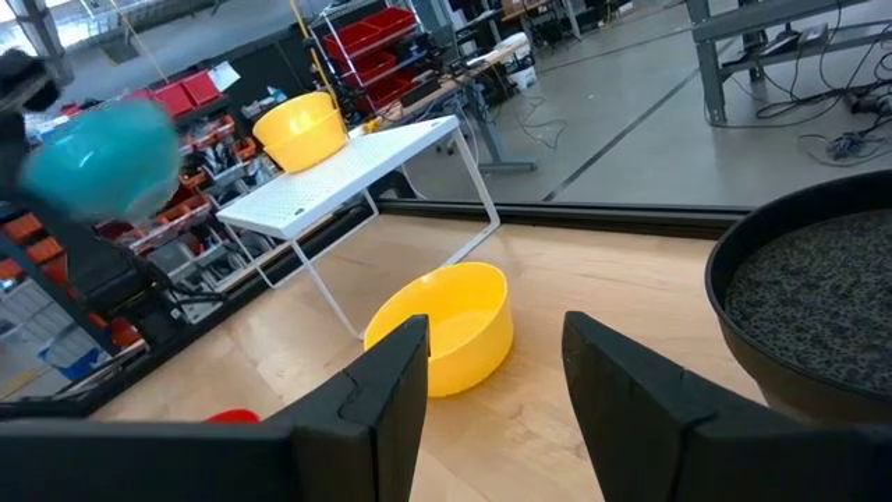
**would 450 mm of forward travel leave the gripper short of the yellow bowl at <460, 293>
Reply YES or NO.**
NO

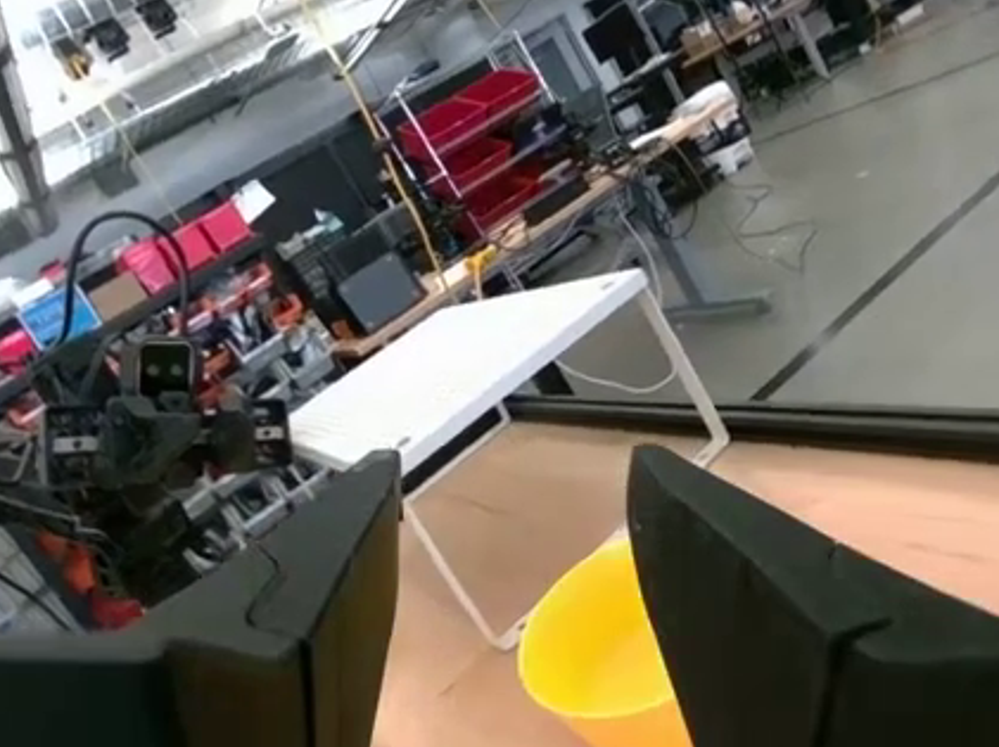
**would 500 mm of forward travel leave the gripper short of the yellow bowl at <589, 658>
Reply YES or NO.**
NO

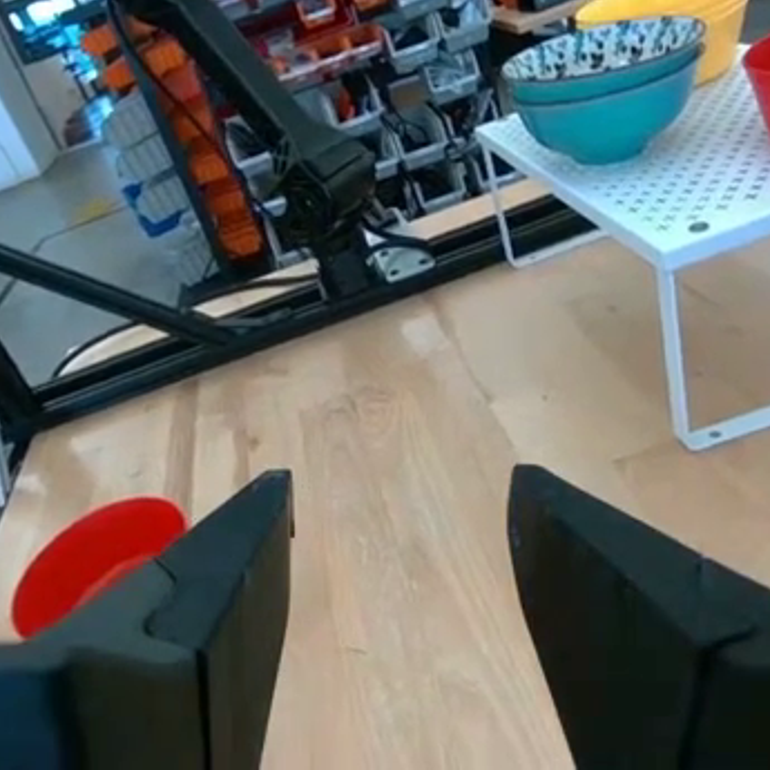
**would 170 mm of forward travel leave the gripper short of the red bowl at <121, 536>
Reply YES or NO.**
YES

